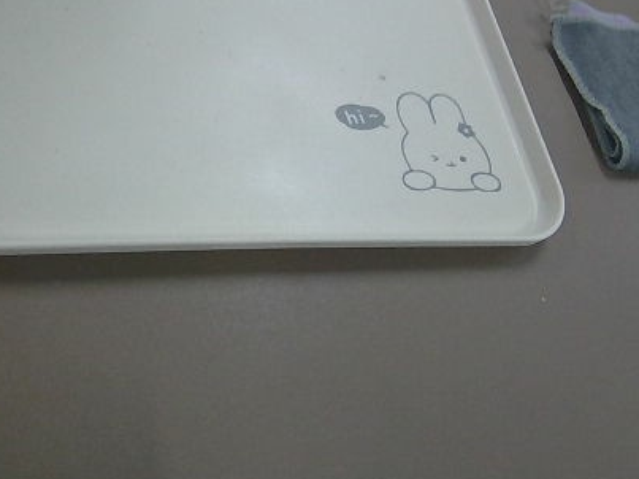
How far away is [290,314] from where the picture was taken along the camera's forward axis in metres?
0.31

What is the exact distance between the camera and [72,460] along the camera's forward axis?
255mm

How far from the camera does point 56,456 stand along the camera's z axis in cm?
25.4

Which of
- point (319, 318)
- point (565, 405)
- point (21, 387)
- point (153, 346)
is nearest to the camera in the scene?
point (21, 387)

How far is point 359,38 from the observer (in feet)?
1.33

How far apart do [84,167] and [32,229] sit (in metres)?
0.04

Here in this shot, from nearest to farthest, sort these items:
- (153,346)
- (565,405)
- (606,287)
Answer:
(153,346) → (565,405) → (606,287)

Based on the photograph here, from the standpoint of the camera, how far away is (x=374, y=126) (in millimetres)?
379

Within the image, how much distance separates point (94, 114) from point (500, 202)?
206mm

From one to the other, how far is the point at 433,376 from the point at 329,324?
5.2 cm

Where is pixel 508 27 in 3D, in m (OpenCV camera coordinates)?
(0.120, -0.135, 0.464)

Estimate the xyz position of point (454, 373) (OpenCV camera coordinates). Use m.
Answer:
(0.060, 0.059, 0.326)

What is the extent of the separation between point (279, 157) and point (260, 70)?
0.05m

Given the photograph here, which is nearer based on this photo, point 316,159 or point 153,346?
point 153,346

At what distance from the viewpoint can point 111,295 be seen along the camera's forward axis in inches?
11.33

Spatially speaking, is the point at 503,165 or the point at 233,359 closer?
the point at 233,359

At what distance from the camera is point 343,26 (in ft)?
1.33

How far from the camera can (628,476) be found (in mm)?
332

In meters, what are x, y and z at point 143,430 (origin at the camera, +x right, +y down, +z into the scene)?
(-0.063, 0.069, 0.268)

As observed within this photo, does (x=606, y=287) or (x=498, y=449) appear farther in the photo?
(x=606, y=287)

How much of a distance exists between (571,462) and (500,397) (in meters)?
0.04

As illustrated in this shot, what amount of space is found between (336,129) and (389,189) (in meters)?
0.04

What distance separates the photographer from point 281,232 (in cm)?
32.7
